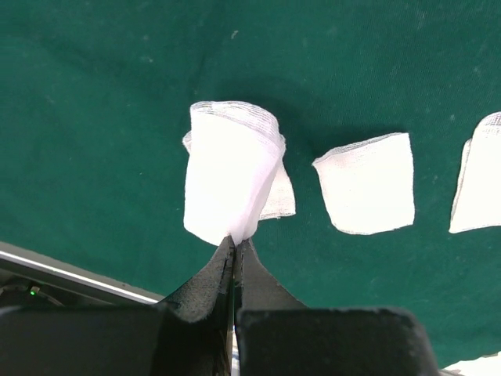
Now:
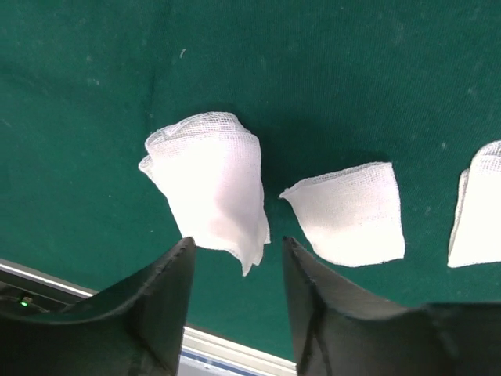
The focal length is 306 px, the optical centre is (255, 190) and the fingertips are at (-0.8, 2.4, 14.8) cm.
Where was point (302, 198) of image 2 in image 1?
[329, 167]
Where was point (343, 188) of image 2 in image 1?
[366, 157]
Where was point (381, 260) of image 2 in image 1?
[393, 227]
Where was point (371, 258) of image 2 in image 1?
[384, 224]
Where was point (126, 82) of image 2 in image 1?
[177, 60]
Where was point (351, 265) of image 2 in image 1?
[366, 233]
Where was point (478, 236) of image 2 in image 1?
[477, 201]
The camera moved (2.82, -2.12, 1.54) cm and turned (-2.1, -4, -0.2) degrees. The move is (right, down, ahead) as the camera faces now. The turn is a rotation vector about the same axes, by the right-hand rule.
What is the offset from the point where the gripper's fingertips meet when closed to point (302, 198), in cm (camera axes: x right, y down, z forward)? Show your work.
In image 1: (329, 167)
Lens distortion: small
With the camera's turn undone = (329, 167) rotated by (2.1, 4, 0.2) degrees = (352, 155)
Shift in x = 352 − 302 = 50 px
Pixels from centre = 352 − 255 = 97 px
Depth = (focal length × move right − pixels from centre × move ahead) / shift = (306 × 2.82 − 97 × 1.54) / 50 = (862.92 − 149.38) / 50 = 713.54 / 50 = 14.3 cm
Right of the camera = (x − centre x) × depth / focal length = (302 − 255) × 14.3 / 306 = 2.2 cm
Down from the camera = (y − centre y) × depth / focal length = (198 − 190) × 14.3 / 306 = 0.4 cm
From the fingertips = (right, down, depth) − fingertips = (2.2, 0.4, 14.3) − (-0.8, 2.4, 14.8) = (3.0, -2.0, -0.5) cm
Would the fingertips close on that exact spot? no
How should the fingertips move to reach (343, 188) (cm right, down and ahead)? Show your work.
In image 1: (366, 157)
Lens distortion: small
With the camera's turn undone = (366, 157) rotated by (2.1, 4, 0.2) degrees = (392, 145)
Shift in x = 392 − 343 = 49 px
Pixels from centre = 392 − 255 = 137 px
Depth = (focal length × move right − pixels from centre × move ahead) / shift = (306 × 2.82 − 137 × 1.54) / 49 = (862.92 − 210.98) / 49 = 651.94 / 49 = 13.3 cm
Right of the camera = (x − centre x) × depth / focal length = (343 − 255) × 13.3 / 306 = 3.8 cm
Down from the camera = (y − centre y) × depth / focal length = (188 − 190) × 13.3 / 306 = -0.1 cm
From the fingertips = (right, down, depth) − fingertips = (3.8, -0.1, 13.3) − (-0.8, 2.4, 14.8) = (4.6, -2.5, -1.5) cm
Would the fingertips close on that exact spot? no
